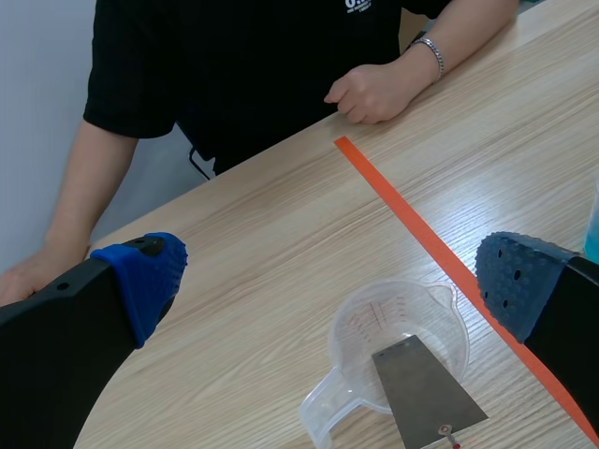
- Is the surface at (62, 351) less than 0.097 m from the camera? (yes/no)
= yes
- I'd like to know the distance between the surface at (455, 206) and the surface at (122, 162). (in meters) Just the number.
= 0.491
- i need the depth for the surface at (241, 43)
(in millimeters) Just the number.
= 495
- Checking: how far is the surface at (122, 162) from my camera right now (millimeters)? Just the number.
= 578
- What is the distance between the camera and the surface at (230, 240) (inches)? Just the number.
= 18.8
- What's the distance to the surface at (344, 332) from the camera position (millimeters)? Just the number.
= 277
